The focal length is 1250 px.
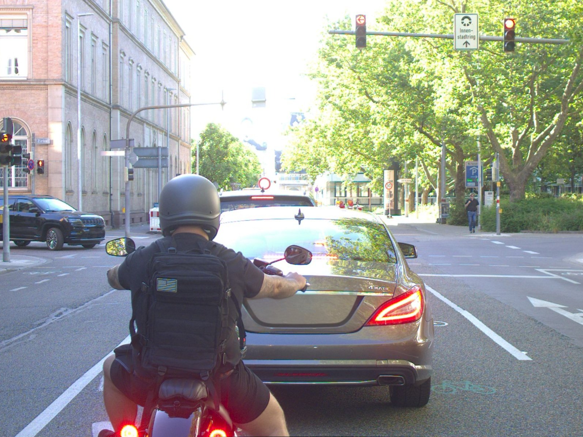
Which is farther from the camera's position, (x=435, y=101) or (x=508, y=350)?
(x=435, y=101)

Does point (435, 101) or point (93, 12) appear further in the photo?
point (435, 101)

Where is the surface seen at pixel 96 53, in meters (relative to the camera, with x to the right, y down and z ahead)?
(-8.42, -7.06, 53.95)

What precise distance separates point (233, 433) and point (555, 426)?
4106 mm

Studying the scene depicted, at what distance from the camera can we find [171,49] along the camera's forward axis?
7967cm

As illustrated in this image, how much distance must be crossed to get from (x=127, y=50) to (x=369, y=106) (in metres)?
20.9

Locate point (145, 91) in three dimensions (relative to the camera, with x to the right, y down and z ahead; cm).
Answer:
(-786, -678, 6713)

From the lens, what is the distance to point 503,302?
1847 centimetres

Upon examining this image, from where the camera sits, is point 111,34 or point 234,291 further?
point 111,34

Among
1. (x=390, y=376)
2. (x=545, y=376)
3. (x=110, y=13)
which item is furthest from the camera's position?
(x=110, y=13)

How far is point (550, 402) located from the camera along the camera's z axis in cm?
935

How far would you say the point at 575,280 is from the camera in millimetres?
24100

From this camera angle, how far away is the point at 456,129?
6904 cm

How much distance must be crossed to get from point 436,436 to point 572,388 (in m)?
2.47

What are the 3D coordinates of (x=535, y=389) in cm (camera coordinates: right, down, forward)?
(195, 136, 996)

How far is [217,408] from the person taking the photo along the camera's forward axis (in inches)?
194

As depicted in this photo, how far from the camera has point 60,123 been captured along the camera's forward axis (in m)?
48.4

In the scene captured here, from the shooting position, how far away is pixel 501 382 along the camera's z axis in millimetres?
10383

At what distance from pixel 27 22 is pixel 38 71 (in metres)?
1.88

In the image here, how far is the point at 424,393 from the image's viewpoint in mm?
8662

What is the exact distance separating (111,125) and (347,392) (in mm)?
50800

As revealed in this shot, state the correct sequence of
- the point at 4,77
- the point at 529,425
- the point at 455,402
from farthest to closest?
1. the point at 4,77
2. the point at 455,402
3. the point at 529,425

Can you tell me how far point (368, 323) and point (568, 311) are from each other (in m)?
9.74
